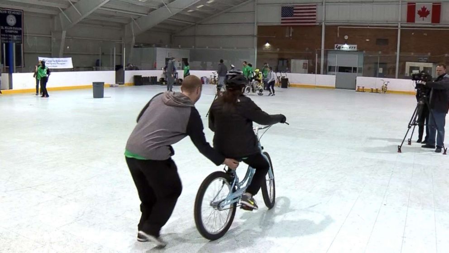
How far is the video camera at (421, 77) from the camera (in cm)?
760.2
